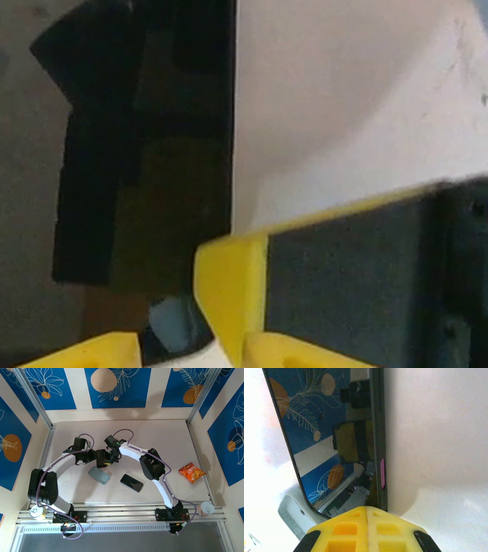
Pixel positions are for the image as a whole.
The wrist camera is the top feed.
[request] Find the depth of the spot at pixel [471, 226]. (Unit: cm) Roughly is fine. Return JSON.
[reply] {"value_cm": 14}
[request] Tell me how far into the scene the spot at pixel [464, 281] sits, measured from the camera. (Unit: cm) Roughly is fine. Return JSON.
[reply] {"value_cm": 15}
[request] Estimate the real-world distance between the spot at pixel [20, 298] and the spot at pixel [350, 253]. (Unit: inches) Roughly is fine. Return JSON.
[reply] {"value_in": 3}
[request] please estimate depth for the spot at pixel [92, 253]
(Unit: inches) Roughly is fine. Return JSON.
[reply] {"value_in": 7}
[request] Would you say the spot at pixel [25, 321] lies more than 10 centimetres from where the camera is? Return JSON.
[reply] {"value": true}
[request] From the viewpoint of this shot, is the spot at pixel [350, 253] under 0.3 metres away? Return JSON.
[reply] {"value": true}
